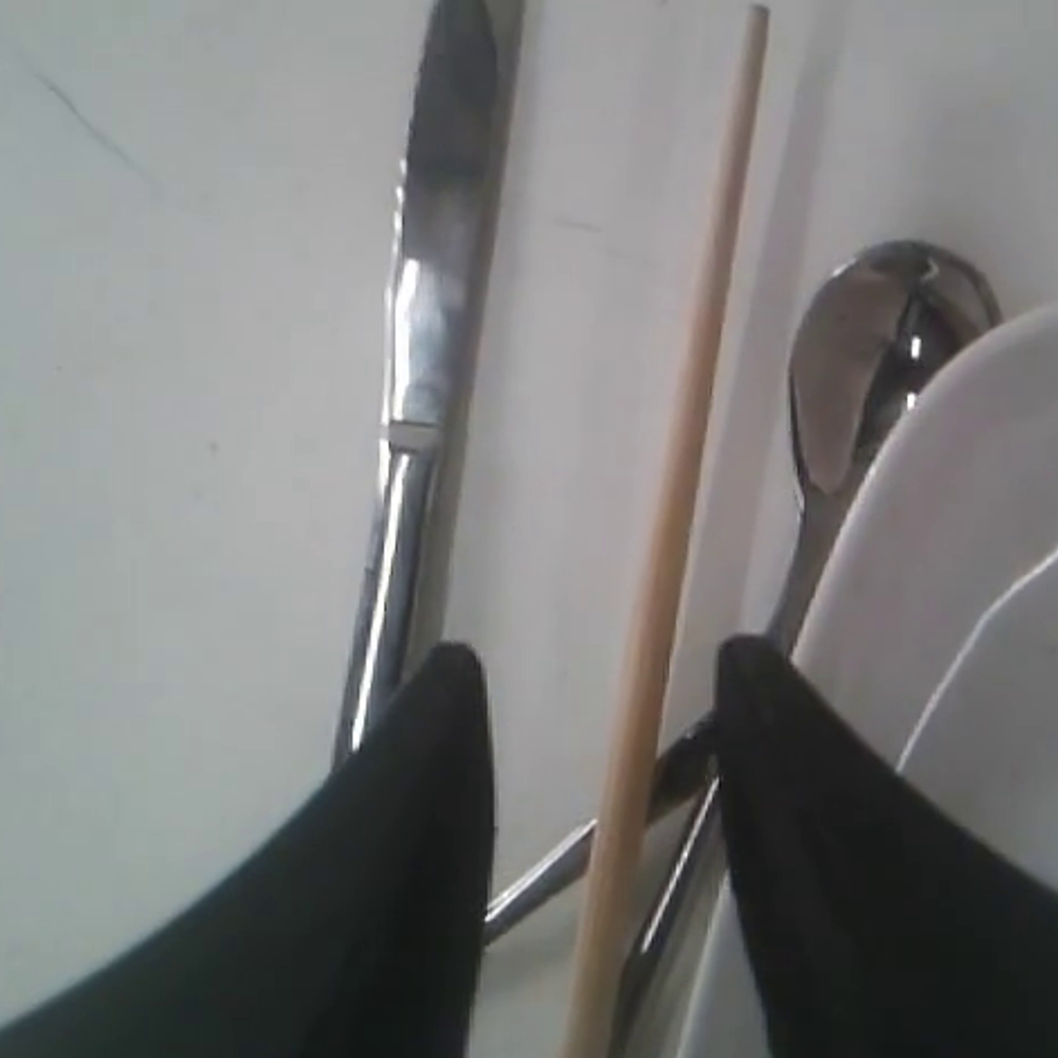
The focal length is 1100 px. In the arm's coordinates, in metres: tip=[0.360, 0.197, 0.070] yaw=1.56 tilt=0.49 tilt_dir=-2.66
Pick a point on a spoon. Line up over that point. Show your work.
Spoon: at (906, 304)
Where the gripper would land: (657, 715)
Gap right in the picture ≈ 0.038 m
Gap up in the picture ≈ 0.064 m
Picture right, in the arm's axes = (cos(yaw), sin(yaw)) = (cos(1.56), sin(1.56)) = (0.011, 1.000)
Picture up, in the arm's axes = (-sin(yaw), cos(yaw)) = (-1.000, 0.011)
Move = gap right * picture right + gap up * picture up = 0.038 * (0.011, 1.000) + 0.064 * (-1.000, 0.011) = (-0.064, 0.039) m
New position = tip + move = (0.360, 0.197) + (-0.064, 0.039) = (0.296, 0.236) m
Distance to move = sqrt((-0.064)^2 + 0.039^2) = 0.075 m
Already lined up (within 0.02 m)? 0.075 >= 0.02, so no
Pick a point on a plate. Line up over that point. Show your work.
Plate: at (1056, 612)
Where the gripper would land: (657, 715)
Gap right in the picture ≈ 0.060 m
Gap up in the picture ≈ 0.018 m
Picture right, in the arm's axes = (cos(yaw), sin(yaw)) = (cos(1.56), sin(1.56)) = (0.011, 1.000)
Picture up, in the arm's axes = (-sin(yaw), cos(yaw)) = (-1.000, 0.011)
Move = gap right * picture right + gap up * picture up = 0.060 * (0.011, 1.000) + 0.018 * (-1.000, 0.011) = (-0.017, 0.060) m
New position = tip + move = (0.360, 0.197) + (-0.017, 0.060) = (0.343, 0.257) m
Distance to move = sqrt((-0.017)^2 + 0.060^2) = 0.062 m
Already lined up (within 0.02 m)? 0.062 >= 0.02, so no
